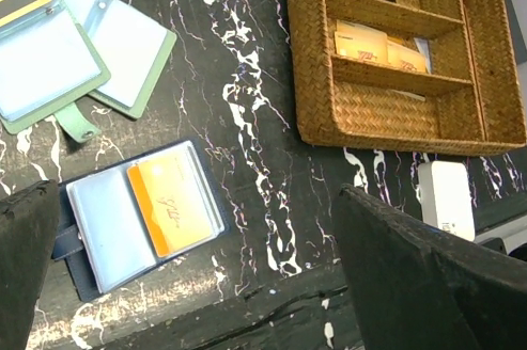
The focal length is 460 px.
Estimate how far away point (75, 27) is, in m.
0.413
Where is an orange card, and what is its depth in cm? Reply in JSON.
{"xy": [164, 183], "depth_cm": 42.6}
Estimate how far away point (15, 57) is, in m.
0.393
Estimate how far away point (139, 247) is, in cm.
41.1
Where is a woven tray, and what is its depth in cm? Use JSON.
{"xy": [447, 10], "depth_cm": 63.7}
